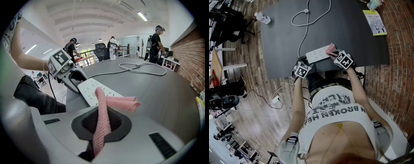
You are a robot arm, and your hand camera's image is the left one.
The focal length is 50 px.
For this photo, is point (119,92) or point (142,56) closer to the camera?

Looks like point (119,92).

Please report the distance between the lens and point (72,86). (in inches)

Roughly 7.3 inches from the viewpoint.

What is the distance between the camera and point (104,73)? (in inches)

Depth: 12.8 inches.

